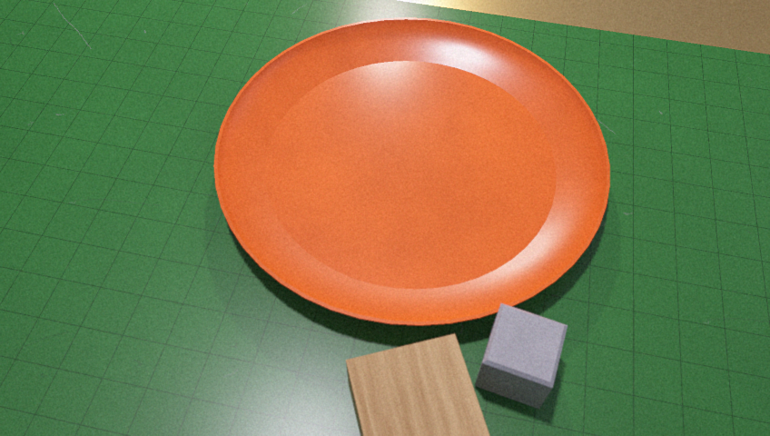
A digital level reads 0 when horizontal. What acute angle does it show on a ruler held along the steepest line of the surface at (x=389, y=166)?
0 degrees

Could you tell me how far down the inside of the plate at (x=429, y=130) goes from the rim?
1.0 cm

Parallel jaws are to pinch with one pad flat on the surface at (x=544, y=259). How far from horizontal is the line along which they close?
65 degrees

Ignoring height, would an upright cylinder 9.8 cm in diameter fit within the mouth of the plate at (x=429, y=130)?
Yes

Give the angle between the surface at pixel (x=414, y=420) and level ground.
0 degrees

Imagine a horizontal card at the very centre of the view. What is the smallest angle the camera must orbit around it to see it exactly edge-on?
56 degrees

